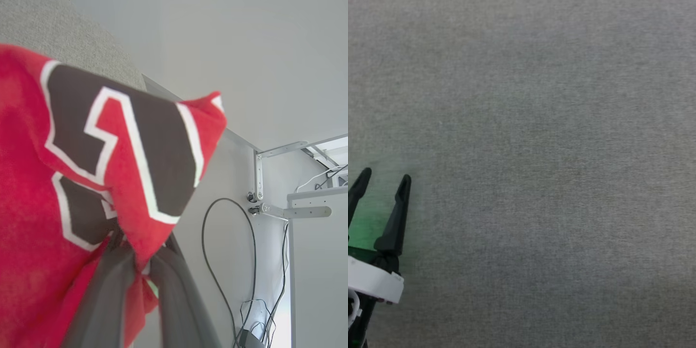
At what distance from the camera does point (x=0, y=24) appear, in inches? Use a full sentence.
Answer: Along the camera's viewing axis, point (x=0, y=24) is 7.2 inches out.
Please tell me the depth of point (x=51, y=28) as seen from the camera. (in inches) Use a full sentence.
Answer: Point (x=51, y=28) appears at a camera distance of 8.7 inches.
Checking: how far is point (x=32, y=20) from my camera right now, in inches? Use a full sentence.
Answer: Looking through the camera, point (x=32, y=20) is about 8.3 inches away.
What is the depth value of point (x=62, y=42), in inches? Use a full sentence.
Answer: In camera coordinates, point (x=62, y=42) has a depth of 8.7 inches.
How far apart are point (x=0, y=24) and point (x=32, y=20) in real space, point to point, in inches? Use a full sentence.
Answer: Between point (x=0, y=24) and point (x=32, y=20), the distance is 1.3 inches.
